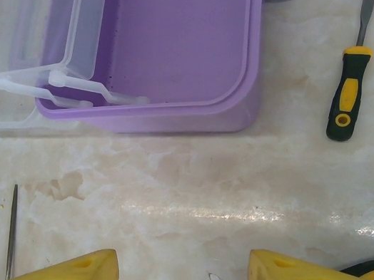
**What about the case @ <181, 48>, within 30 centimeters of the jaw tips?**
Yes

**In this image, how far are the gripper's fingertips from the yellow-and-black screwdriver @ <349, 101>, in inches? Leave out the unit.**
6

